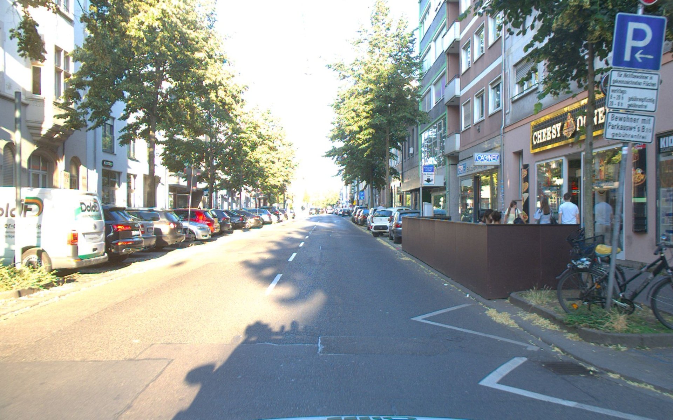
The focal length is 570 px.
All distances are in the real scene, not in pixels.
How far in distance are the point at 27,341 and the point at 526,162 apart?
17047 mm

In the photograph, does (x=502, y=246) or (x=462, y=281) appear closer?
(x=502, y=246)

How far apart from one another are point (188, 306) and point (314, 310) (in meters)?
2.00

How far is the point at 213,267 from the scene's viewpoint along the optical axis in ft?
46.6

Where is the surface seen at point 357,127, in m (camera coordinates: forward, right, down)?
(33.09, 0.89, -4.41)

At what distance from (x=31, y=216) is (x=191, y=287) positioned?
161 inches

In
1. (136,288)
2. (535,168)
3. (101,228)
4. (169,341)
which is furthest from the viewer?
(535,168)

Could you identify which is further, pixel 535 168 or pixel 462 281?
pixel 535 168

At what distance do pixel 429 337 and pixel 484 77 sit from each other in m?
20.9

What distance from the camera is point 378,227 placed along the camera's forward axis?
99.4ft

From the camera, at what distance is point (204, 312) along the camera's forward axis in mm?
8087

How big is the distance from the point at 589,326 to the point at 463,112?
2421cm

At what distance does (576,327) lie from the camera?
22.9ft

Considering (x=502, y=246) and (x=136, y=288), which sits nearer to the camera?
(x=502, y=246)

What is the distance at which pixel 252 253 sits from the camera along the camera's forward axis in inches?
735

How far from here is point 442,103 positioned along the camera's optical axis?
35030 millimetres

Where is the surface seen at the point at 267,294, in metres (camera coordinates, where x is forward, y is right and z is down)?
(9.64, -1.27, 1.43)

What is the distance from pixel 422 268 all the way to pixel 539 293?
243 inches

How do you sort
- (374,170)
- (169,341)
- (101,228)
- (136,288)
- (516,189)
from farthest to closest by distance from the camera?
(374,170)
(516,189)
(101,228)
(136,288)
(169,341)

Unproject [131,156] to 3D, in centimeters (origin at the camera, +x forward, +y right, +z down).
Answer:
(3516, -1309, -296)

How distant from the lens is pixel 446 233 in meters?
13.5

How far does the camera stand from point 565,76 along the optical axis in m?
8.65

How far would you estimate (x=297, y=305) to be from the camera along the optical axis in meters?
8.72
